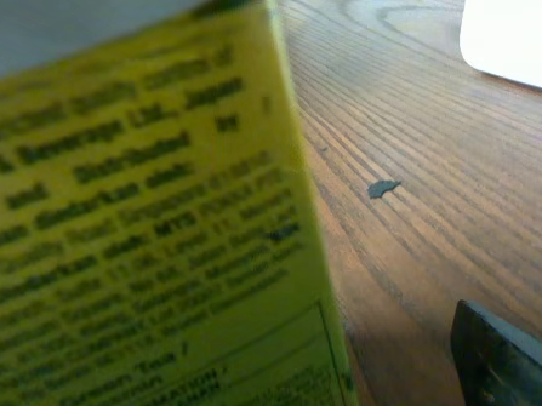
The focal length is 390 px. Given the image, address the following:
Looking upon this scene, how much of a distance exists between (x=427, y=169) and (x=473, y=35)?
0.108m

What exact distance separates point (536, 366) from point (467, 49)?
23.0 cm

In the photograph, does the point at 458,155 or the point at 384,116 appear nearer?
the point at 458,155

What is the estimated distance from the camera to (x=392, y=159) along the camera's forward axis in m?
0.196

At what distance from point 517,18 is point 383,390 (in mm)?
202

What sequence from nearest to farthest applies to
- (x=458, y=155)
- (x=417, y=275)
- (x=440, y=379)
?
(x=440, y=379)
(x=417, y=275)
(x=458, y=155)

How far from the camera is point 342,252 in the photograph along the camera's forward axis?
0.157m

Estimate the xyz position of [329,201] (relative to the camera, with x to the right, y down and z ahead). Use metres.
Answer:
(0.027, -0.001, 0.183)

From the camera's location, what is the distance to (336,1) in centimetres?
47.2

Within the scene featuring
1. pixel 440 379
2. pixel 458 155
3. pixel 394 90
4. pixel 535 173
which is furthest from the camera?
pixel 394 90

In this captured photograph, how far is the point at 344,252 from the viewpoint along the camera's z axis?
0.156m

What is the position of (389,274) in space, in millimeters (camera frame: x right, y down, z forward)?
(44, 26, 143)

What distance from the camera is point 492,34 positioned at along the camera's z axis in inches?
8.56

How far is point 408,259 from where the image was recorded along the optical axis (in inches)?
5.75

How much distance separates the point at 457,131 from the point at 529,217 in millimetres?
70

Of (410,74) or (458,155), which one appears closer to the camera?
(458,155)

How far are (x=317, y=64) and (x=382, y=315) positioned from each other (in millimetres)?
246

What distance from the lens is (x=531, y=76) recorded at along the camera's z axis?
211 millimetres

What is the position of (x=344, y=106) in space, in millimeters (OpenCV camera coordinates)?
(48, -63, 253)

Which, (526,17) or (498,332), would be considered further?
(526,17)

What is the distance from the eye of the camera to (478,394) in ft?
0.270

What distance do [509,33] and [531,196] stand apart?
109 millimetres

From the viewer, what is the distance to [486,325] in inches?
3.04
